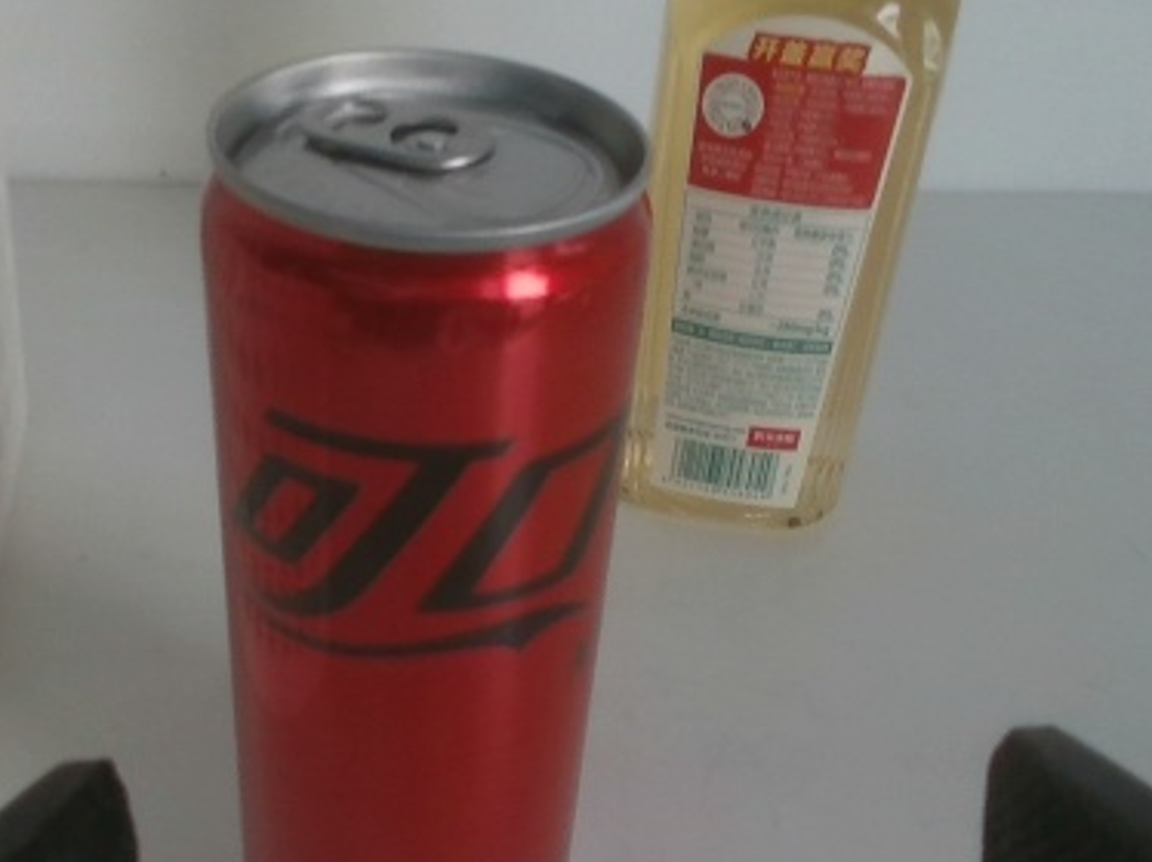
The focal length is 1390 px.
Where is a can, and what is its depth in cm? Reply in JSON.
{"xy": [423, 524], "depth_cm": 16.8}
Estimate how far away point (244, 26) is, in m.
0.488
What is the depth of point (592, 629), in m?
0.205
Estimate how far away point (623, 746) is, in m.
0.294
